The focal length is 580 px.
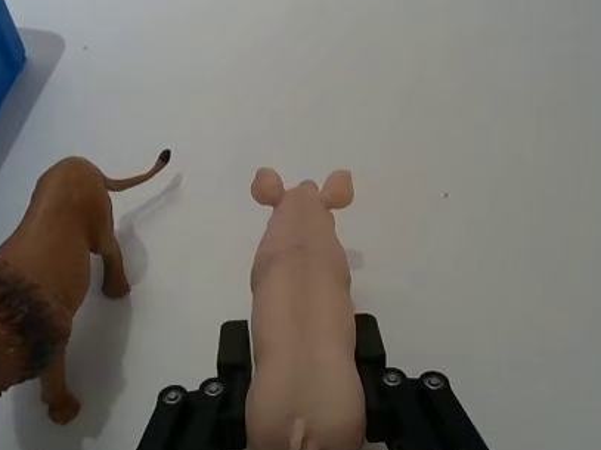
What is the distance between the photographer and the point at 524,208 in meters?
0.226

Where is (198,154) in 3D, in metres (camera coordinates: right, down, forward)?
(-0.043, -0.030, 0.240)

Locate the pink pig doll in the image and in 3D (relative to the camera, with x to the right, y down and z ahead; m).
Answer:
(299, 279), at (0.000, 0.015, 0.158)

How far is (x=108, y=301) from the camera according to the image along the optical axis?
0.664 ft

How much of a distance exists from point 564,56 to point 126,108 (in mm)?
207

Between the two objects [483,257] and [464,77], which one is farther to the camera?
[464,77]

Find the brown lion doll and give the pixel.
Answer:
(21, 294)

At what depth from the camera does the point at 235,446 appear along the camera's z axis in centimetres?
14.6

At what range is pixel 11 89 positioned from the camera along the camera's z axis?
0.261 metres

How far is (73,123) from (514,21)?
21.9 centimetres

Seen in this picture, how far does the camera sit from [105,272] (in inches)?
7.74

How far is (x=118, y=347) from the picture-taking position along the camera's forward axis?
19.3 cm

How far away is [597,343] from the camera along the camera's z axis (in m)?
0.196

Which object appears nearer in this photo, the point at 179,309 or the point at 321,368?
the point at 321,368

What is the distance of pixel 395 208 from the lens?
0.225m

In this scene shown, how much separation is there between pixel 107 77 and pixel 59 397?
0.153 m

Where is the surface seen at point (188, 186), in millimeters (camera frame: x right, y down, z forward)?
(-45, -15, 231)

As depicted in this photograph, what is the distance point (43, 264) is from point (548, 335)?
0.523ft

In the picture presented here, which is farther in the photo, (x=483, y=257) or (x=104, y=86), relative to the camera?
(x=104, y=86)
